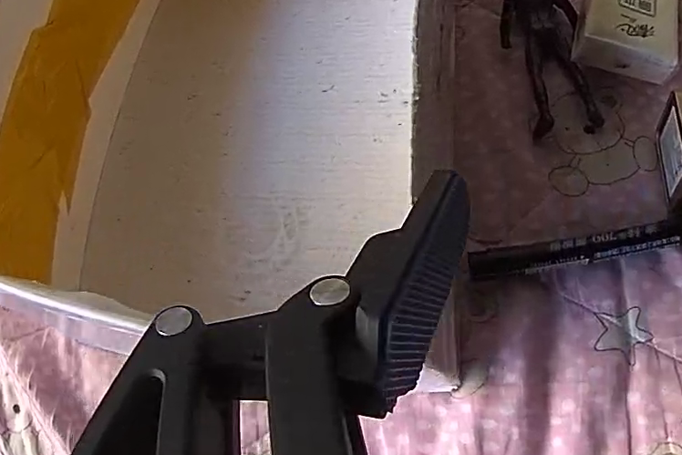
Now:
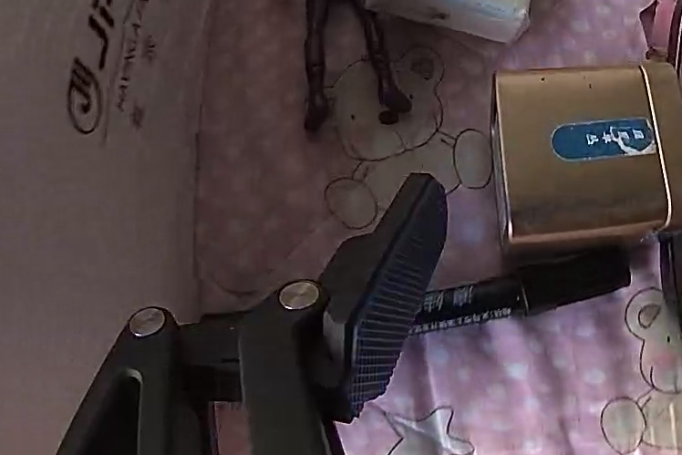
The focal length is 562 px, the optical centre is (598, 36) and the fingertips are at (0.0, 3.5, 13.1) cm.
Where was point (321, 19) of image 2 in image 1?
[539, 67]
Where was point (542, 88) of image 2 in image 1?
out of view
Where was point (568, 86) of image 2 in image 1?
out of view
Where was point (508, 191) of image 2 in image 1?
out of view
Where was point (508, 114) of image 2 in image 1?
out of view
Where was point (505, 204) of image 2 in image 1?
[679, 168]
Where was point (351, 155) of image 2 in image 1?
[568, 151]
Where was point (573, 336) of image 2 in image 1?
out of view
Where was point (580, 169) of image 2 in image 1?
out of view
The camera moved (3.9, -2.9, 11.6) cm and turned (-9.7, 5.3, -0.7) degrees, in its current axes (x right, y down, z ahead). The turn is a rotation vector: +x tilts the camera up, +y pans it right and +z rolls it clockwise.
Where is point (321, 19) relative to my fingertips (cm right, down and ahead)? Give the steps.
Same point in image 1: (539, 67)
Lens distortion: too large to triangulate
Depth ≈ 18.4 cm
Right of the camera ≈ -9.9 cm
Down from the camera ≈ -0.6 cm
From the fingertips = (right, down, depth) - fingertips = (-9.9, -0.6, 18.4) - (0.0, 3.5, 13.1) = (-9.9, -4.1, 5.3) cm
Between the fingers? no
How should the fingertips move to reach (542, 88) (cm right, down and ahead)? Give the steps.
Same point in image 1: out of view, so can't triangulate
Depth ≈ 14.7 cm
Right of the camera = (x - centre x) * depth / focal length = (542 - 598) * 14.7 / 562 = -1.5 cm
Down from the camera = (y - centre y) * depth / focal length = (88 - 36) * 14.7 / 562 = 1.4 cm
From the fingertips = (right, down, depth) - fingertips = (-1.5, 1.4, 14.7) - (0.0, 3.5, 13.1) = (-1.5, -2.1, 1.6) cm
Between the fingers? no
